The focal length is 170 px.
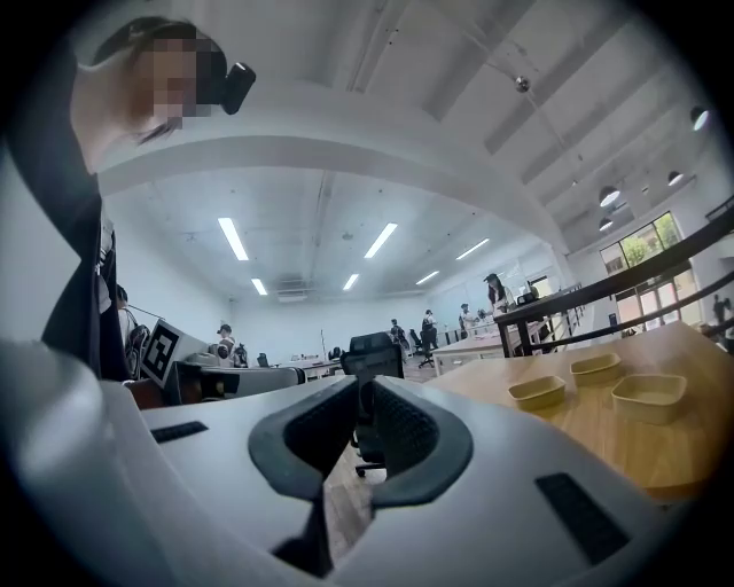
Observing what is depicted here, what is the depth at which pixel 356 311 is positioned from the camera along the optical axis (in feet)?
19.734

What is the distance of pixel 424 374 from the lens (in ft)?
12.426

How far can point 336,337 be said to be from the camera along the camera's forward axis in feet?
18.407

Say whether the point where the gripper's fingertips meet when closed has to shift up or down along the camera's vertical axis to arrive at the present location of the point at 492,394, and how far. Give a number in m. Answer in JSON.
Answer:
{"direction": "down", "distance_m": 0.392}

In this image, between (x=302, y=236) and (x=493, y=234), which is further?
(x=493, y=234)

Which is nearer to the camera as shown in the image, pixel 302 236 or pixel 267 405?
pixel 267 405

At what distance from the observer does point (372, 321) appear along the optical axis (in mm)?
5999

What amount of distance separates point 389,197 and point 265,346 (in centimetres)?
545.5

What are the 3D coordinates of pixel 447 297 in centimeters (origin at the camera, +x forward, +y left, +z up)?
(578.2, -290.4, -16.3)

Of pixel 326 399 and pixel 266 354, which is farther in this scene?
pixel 266 354

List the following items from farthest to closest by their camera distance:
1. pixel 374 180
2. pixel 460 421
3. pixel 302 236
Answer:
pixel 302 236
pixel 374 180
pixel 460 421

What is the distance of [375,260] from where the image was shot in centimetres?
515.4

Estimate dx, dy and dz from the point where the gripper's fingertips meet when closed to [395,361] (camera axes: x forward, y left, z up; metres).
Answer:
(1.265, -0.251, -0.519)

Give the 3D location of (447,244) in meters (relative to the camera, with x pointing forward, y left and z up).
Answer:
(5.105, -2.614, 1.533)

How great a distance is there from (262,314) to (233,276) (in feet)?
5.447

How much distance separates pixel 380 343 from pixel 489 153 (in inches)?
142.04

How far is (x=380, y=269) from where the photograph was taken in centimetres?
576.2

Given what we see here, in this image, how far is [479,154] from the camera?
214.9 cm

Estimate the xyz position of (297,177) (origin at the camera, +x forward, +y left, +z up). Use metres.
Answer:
(2.162, 0.992, 1.694)

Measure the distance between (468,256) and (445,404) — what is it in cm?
603.4

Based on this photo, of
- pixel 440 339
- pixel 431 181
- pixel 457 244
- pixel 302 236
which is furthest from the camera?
pixel 440 339

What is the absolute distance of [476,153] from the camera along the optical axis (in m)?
2.110

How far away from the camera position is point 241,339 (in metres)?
4.817

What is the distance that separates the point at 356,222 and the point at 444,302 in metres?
4.264

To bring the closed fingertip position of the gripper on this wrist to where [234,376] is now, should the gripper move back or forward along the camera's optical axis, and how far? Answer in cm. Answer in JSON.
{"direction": "forward", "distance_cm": 2.7}

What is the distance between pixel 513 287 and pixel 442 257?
242.5 cm

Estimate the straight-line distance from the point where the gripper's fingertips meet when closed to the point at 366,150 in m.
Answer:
1.289
